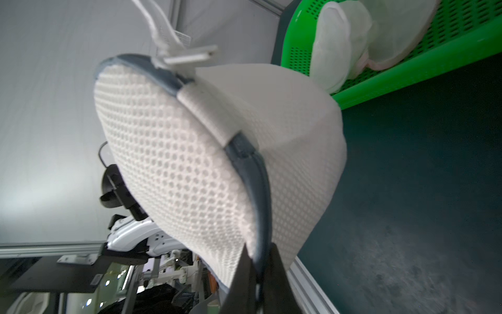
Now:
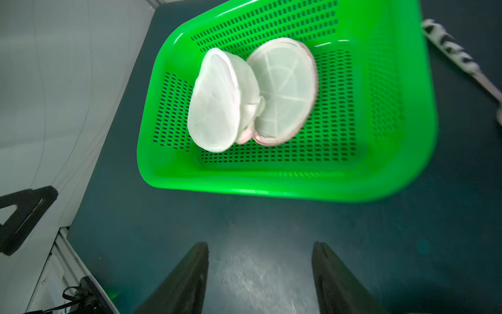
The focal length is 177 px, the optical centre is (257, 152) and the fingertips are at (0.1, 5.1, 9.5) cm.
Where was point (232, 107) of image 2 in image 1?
[344, 44]
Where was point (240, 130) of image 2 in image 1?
[354, 60]
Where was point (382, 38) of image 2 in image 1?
out of view
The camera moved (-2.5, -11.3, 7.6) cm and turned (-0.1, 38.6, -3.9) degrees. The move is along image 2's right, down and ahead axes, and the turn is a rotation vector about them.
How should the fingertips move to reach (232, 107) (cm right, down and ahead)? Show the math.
Same point in image 1: (344, 44)
Lens distortion: small, but non-square pixels can throw off triangulation
Depth ≈ 26.9 cm
Right of the camera ≈ -3.8 cm
Down from the camera ≈ -6.5 cm
From the fingertips = (right, down, depth) − fingertips = (-3.8, -6.5, 26.9) − (0.1, 5.1, 9.5) = (-3.9, -11.6, 17.4) cm
Is that point where the fingertips would close? no
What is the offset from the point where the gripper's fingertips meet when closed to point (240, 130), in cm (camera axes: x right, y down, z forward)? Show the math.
Same point in image 1: (354, 60)
Lens distortion: small, but non-square pixels can throw off triangulation
Depth ≈ 28.0 cm
Right of the camera ≈ -2.6 cm
Down from the camera ≈ -3.3 cm
From the fingertips = (right, down, depth) − fingertips = (-2.6, -3.3, 28.0) − (0.1, 5.1, 9.5) = (-2.7, -8.4, 18.5) cm
Is that point where the fingertips would close? no
